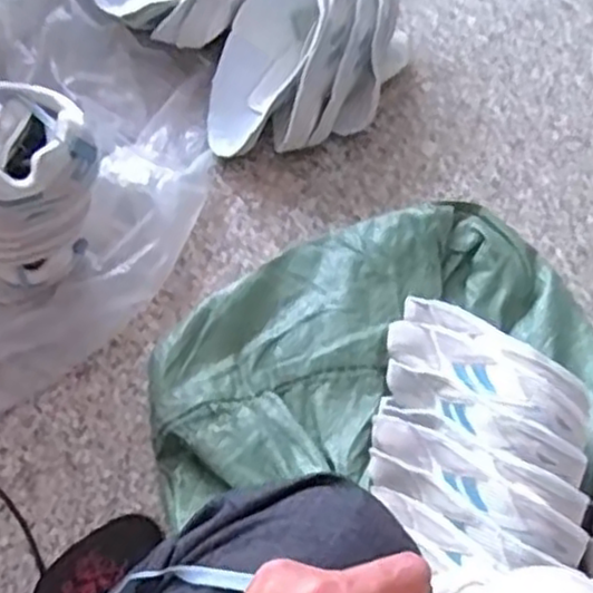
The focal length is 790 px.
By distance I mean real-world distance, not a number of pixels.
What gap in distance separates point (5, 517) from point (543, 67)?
895 mm

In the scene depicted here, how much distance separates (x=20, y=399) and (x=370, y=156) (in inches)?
20.47

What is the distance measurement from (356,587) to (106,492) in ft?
1.81

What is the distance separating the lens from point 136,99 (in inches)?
40.98

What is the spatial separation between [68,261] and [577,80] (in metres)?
0.73

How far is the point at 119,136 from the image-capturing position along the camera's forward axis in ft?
3.23

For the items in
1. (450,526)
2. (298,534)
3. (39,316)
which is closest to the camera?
(298,534)

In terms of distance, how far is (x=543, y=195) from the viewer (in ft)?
3.31

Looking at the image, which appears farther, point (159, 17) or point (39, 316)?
point (159, 17)

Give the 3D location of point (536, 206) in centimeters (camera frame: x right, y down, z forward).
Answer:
(30.2, -11.3, 99.8)

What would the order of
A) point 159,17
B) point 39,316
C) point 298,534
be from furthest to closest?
point 159,17
point 39,316
point 298,534

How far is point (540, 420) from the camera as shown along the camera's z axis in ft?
2.31

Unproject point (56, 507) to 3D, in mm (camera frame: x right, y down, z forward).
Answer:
(-242, 213, 788)

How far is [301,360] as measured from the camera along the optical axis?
33.98 inches

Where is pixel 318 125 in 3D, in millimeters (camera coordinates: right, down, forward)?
(27, -211, 981)

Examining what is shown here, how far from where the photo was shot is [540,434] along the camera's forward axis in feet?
2.25

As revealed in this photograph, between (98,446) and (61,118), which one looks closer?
(61,118)

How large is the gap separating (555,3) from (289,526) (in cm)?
101.9

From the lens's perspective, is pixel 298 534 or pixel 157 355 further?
pixel 157 355

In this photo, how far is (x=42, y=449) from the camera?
0.81 meters

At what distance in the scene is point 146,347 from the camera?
2.855ft

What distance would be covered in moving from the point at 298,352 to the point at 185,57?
1.502ft

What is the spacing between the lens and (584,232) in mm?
984
